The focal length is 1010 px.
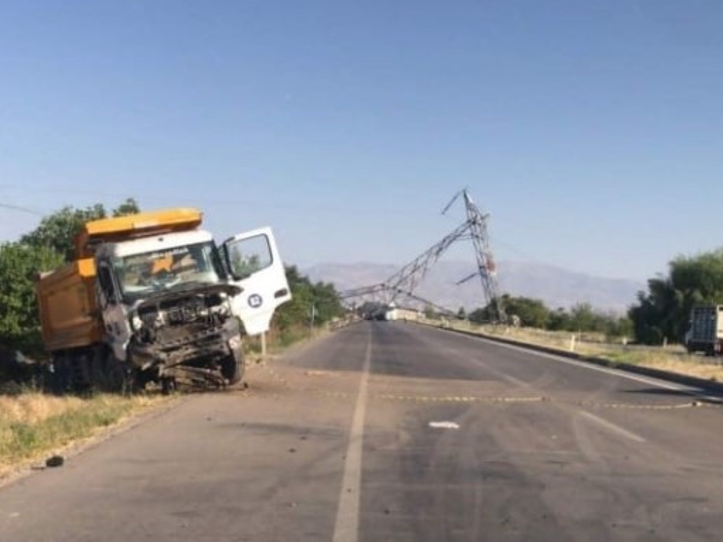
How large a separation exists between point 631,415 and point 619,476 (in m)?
7.10

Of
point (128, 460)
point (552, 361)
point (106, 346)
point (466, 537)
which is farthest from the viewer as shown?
point (552, 361)

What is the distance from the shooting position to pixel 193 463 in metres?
10.9

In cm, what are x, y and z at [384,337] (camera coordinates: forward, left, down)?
(6597, -148, 433)

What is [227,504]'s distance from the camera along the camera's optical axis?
8.58 meters

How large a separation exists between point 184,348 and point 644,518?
12.0m

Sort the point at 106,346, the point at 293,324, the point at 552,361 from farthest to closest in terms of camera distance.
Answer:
1. the point at 293,324
2. the point at 552,361
3. the point at 106,346

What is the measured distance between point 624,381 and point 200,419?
15.3m

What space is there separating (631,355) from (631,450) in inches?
1032

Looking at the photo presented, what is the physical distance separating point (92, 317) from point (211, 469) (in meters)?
10.5

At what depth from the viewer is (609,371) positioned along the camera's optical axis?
32.2 m

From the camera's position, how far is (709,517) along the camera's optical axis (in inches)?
320

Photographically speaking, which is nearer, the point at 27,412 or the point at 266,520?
the point at 266,520

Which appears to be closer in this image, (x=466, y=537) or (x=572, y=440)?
(x=466, y=537)

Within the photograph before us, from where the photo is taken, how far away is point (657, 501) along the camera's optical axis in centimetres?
880

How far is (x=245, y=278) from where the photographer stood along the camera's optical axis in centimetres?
1970

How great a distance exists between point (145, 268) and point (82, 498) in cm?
1047

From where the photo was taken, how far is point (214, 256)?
19800 mm

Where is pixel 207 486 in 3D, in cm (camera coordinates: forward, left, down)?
(948, 142, 199)

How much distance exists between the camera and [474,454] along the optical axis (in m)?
11.6

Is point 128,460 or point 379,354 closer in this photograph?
point 128,460

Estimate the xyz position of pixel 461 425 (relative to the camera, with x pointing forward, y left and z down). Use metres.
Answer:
(14.80, -1.47, 2.26)

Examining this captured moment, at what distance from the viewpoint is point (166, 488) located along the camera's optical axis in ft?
30.7
